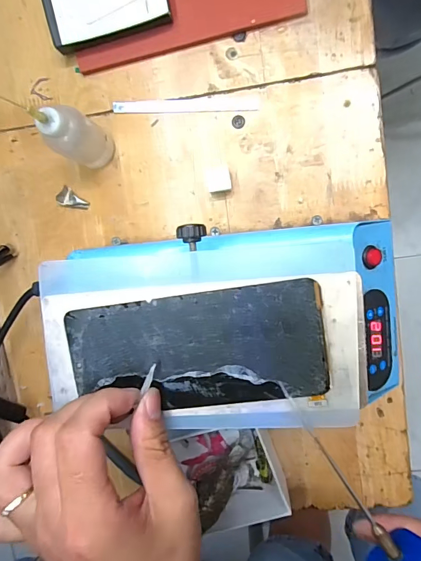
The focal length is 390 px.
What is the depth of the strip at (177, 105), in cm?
33.8
